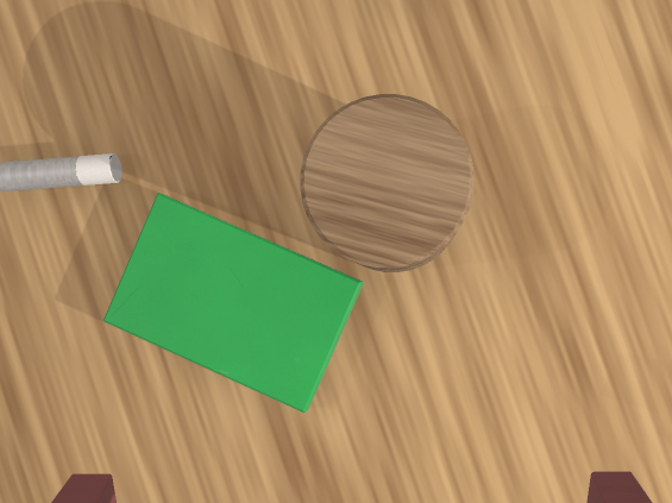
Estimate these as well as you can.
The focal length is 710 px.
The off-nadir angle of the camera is 7°.
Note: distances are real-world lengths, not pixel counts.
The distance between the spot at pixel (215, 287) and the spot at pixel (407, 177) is 8.4 centimeters.
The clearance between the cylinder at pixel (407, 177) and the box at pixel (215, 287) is 0.5 centimeters.
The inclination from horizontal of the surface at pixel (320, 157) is 0°.
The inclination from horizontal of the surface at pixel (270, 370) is 0°.
